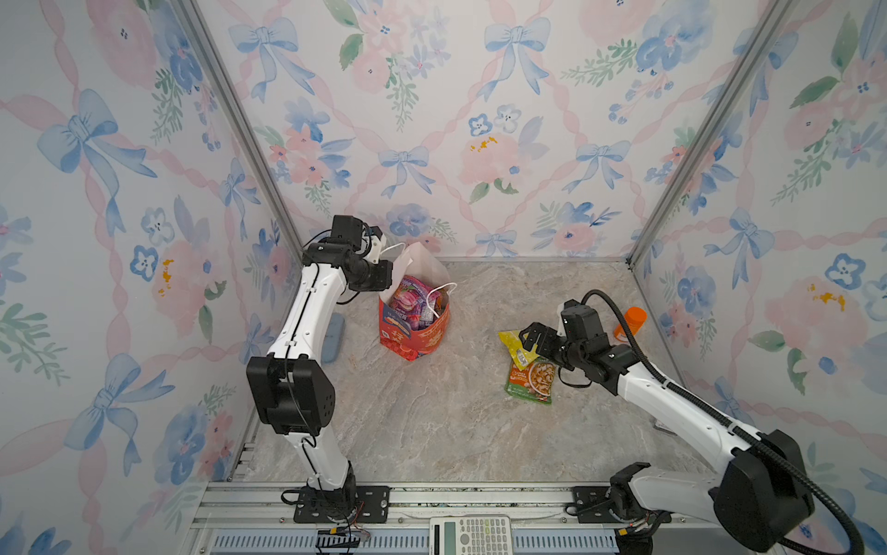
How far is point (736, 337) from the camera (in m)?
0.826
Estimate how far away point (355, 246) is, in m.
0.689
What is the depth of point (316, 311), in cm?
52.6
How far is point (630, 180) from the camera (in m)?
1.031
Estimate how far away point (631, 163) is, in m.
0.993
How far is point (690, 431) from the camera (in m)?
0.480
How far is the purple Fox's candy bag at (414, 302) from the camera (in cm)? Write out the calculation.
Opposite edges: (405, 319), (423, 284)
Real size ≈ 10.1 cm
Size in the image = √((423 − 405)² + (319 − 284)²) = 39 px
Focal length ≈ 340 px
Distance from the camera = focal length × real size / size in the image = 340 × 10.1 / 39 = 88.1 cm
